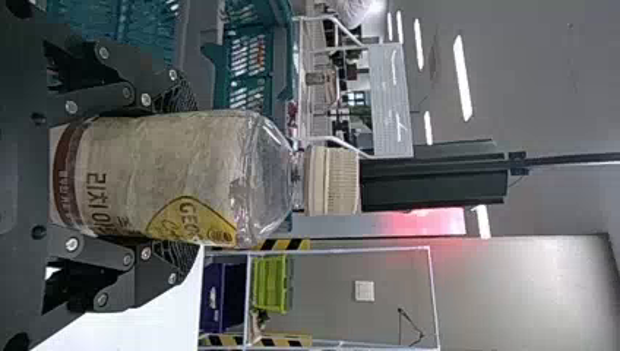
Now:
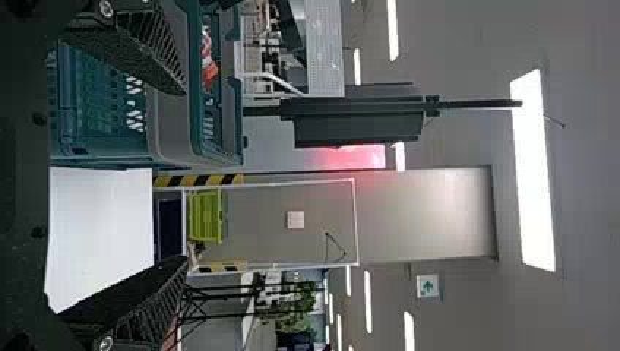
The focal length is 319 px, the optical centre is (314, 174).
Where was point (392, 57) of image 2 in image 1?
[466, 117]
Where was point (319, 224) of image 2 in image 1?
[391, 298]
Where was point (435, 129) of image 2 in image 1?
[523, 189]
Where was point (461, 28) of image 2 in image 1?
[543, 80]
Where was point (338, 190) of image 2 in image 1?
[412, 259]
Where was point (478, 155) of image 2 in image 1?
[585, 220]
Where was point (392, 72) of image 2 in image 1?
[466, 130]
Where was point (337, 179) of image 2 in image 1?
[410, 246]
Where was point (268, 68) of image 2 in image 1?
[338, 135]
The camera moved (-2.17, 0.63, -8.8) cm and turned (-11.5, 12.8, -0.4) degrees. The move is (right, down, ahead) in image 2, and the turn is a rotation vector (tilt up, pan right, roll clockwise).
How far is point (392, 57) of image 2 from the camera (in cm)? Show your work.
In image 1: (466, 117)
Lens distortion: small
Without the rotation = (466, 117) rotated by (11.5, -12.8, 0.4) degrees = (392, 55)
Parallax in y = 55 − 57 = -2 px, too small to triangulate
Depth by eye ≈ 465.8 cm
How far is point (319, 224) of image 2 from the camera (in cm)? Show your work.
In image 1: (391, 298)
Lens distortion: small
Without the rotation = (391, 298) rotated by (11.5, -12.8, 0.4) degrees = (315, 227)
Parallax in x = 315 − 319 = -4 px, too small to triangulate
Depth by eye ≈ 236.3 cm
